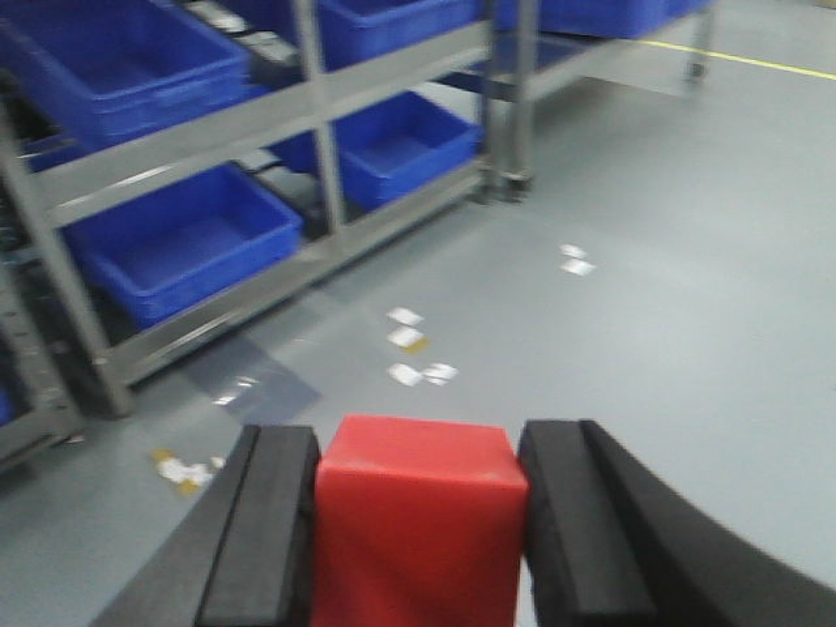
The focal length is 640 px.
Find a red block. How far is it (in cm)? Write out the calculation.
Pixel: (422, 497)
Opposite edges: (316, 520), (522, 527)
Apparent span = √((522 - 316)² + (527 - 520)²) = 206 px
Actual span ≈ 3.3 cm
Distance from the camera = focal length · actual span / apparent span = 640 · 3.3 / 206 = 10.3 cm
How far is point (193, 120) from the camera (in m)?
1.339
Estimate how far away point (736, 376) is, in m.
1.440
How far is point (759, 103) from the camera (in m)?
2.541
